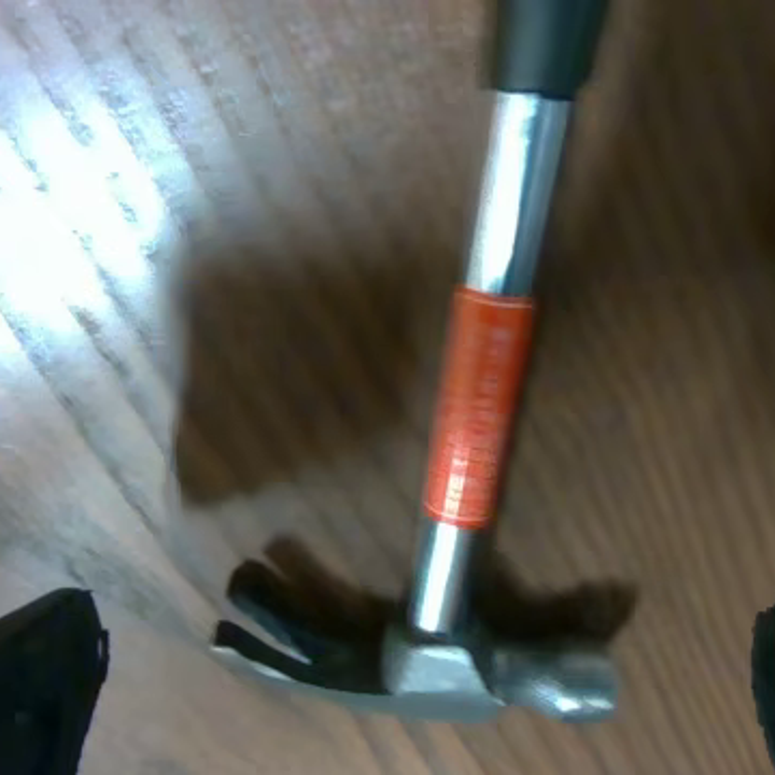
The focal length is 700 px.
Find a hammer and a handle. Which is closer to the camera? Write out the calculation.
Hammer: pixel (425, 668), depth ≈ 11.3 cm
Handle: pixel (541, 41), depth ≈ 8.1 cm
Comparison: 8.1 < 11.3
Answer: handle
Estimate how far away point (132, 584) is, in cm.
11.7
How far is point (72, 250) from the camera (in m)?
0.093
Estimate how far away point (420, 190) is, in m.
0.093
